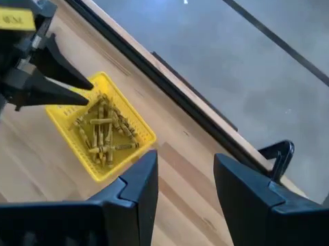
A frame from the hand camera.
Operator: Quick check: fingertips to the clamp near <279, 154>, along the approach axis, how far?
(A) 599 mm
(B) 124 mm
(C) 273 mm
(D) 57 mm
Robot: (C) 273 mm
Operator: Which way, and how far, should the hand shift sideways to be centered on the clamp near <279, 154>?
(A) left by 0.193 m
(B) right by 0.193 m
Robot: (B) right by 0.193 m
